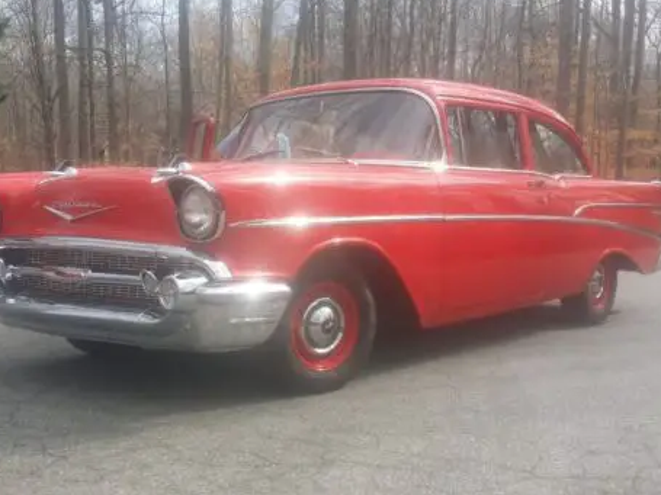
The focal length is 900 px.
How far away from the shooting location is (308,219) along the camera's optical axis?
4.51 metres

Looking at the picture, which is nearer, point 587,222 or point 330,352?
point 330,352

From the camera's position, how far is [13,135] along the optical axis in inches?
1322

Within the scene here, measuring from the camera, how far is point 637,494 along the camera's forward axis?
3.36 meters

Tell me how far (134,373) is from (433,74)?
23366 mm

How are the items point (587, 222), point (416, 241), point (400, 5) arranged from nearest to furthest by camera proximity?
1. point (416, 241)
2. point (587, 222)
3. point (400, 5)

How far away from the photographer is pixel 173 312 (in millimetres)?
4115

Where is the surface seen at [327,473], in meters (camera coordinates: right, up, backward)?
(-0.01, -0.89, -3.50)

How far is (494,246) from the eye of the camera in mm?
5808

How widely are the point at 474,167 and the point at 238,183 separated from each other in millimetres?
2115

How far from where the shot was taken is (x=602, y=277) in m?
7.49

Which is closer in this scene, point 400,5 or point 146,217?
point 146,217

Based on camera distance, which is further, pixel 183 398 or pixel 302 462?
pixel 183 398

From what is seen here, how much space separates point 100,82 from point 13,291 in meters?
23.8

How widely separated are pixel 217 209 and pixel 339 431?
1158 millimetres

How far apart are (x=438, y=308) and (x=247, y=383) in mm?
1249

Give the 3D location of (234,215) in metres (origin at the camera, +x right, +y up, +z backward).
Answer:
(-0.44, 0.15, -4.18)

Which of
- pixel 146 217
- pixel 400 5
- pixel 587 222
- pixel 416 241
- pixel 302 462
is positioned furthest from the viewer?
pixel 400 5

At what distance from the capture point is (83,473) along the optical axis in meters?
3.43

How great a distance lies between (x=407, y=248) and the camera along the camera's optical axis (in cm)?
512

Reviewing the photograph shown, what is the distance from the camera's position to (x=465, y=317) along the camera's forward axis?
18.7 ft

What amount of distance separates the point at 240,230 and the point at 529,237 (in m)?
2.64

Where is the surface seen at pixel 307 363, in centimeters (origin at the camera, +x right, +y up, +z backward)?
(-12, -61, -471)
